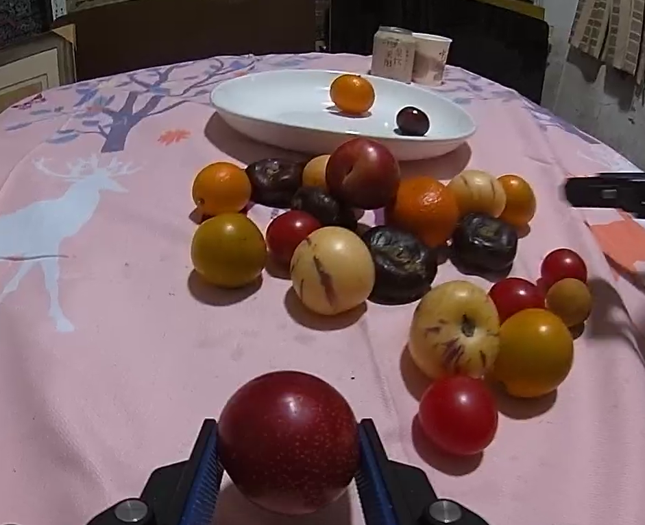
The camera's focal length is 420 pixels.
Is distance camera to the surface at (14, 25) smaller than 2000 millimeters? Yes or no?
Yes.
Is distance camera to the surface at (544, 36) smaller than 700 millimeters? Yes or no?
No.
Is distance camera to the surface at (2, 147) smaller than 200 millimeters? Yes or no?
No.
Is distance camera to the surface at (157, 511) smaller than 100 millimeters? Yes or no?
Yes.
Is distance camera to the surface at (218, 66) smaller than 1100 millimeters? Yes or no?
Yes.
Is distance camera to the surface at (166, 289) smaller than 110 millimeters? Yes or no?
No.
